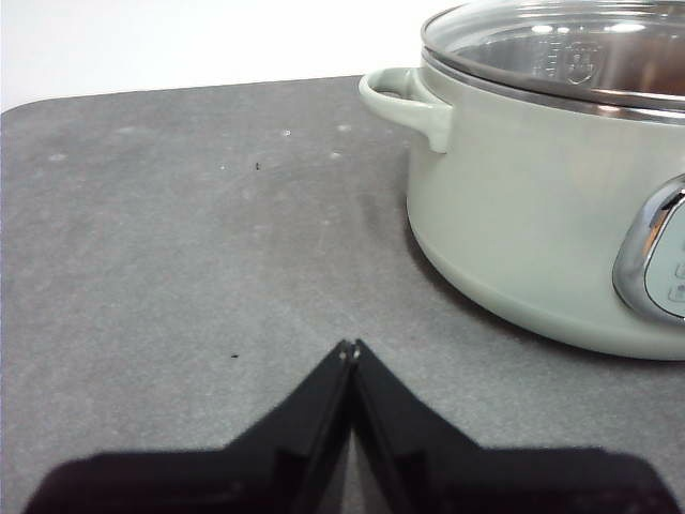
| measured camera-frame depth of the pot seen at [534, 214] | 21.6 cm |
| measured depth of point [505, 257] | 23.6 cm |
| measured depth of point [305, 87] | 67.7 cm |
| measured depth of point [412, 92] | 27.1 cm |
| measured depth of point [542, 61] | 34.6 cm |
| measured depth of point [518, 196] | 21.8 cm |
